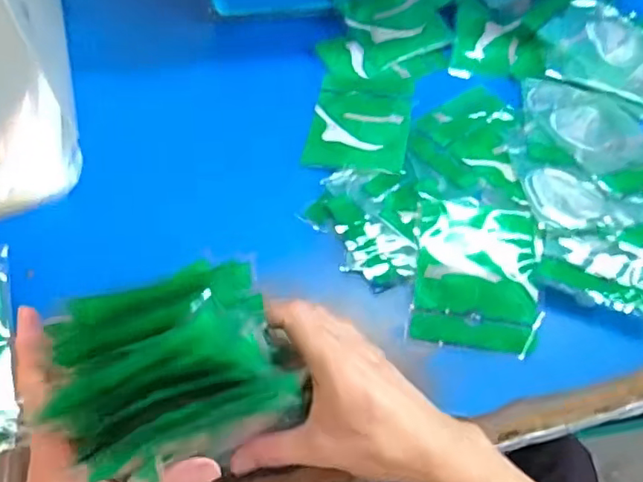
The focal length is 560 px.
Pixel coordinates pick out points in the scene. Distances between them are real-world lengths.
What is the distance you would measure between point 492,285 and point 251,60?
1.187ft

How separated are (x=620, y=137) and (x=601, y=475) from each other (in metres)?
0.786

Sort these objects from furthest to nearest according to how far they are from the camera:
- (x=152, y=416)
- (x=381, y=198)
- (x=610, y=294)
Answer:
1. (x=381, y=198)
2. (x=610, y=294)
3. (x=152, y=416)

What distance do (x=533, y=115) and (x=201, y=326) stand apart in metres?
0.442

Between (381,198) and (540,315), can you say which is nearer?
(540,315)

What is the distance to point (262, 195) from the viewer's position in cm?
52.8

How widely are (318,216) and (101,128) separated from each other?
233 mm

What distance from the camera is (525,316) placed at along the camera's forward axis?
0.448 meters

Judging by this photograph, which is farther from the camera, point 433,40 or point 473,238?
point 433,40

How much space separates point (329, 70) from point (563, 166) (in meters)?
0.266

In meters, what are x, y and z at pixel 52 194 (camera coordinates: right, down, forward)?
(-0.244, -0.042, 0.504)

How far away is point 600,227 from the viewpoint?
0.484 metres

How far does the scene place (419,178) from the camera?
517 mm

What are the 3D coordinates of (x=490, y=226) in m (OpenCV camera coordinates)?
(0.147, -0.013, 0.482)

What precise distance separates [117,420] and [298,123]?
37.1cm

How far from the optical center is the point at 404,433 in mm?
337

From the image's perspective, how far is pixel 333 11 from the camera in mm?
655

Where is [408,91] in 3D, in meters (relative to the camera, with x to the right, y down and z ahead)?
(0.093, -0.160, 0.593)

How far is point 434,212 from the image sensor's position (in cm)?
48.9

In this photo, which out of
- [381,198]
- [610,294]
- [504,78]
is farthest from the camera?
[504,78]

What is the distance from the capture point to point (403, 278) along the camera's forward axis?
1.532 ft

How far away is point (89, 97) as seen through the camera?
0.565 metres
